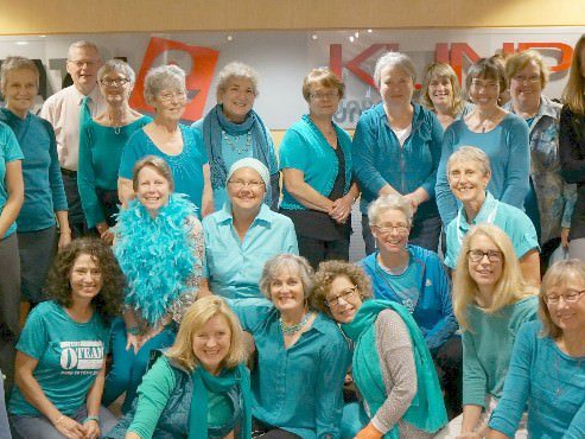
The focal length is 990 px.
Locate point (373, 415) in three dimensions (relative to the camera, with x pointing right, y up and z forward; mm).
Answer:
(293, -714, 3619)

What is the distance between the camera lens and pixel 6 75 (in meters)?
4.38

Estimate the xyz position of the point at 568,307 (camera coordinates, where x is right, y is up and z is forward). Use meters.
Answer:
(0.87, -0.28, 3.15)

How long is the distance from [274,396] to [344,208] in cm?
110

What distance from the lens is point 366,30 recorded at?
218 inches

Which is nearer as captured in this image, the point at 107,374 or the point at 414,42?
the point at 107,374

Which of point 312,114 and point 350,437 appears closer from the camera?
point 350,437

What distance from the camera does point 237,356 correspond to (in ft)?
11.3

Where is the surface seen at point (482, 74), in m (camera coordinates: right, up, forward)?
(0.83, 0.63, 4.35)

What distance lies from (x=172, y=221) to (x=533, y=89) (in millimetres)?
1870

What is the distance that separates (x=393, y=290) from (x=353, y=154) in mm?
823

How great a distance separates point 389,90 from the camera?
178 inches

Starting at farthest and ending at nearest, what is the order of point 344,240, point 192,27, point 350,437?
point 192,27, point 344,240, point 350,437

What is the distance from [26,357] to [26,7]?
250cm

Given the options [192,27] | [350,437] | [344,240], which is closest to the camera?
[350,437]

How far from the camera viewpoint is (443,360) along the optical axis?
12.9 ft

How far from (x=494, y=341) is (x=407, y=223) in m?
0.66

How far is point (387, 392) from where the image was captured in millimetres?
3584

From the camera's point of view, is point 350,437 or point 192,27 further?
point 192,27

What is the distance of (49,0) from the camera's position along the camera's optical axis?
546cm

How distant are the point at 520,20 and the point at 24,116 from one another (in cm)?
283

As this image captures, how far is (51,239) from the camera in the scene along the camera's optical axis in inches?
171
